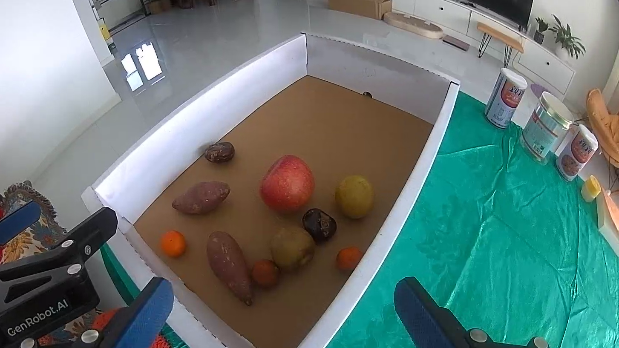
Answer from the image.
- How far does the white-walled box lie from the point of view of this shot?
[A] 330 mm [B] 171 mm [C] 639 mm
- [A]
- How much distance separates the camera from the red apple?
[A] 398 mm [B] 824 mm [C] 573 mm [D] 277 mm
- [D]
- I'm curious how wide the green-brown fruit at column 292, row 249 is.
[A] 23 mm [B] 12 mm [C] 46 mm [D] 91 mm
- [C]
- The green-brown fruit at column 292, row 249 — depth?
[A] 26 mm [B] 56 mm [C] 259 mm [D] 121 mm
- [C]
- Camera-to-yellow fruit at column 354, row 196 range?
[A] 603 mm [B] 282 mm [C] 2766 mm [D] 1292 mm
- [B]
- Camera-to-green cloth range?
[A] 1192 mm [B] 250 mm [C] 420 mm [D] 708 mm
- [B]
- How wide is the yellow fruit at column 354, row 196, for grasping purposes?
[A] 28 mm [B] 73 mm [C] 17 mm [D] 45 mm
- [D]
- How far should the jaws open to grab the red apple?
[A] 25 mm [B] 56 mm
- [B]
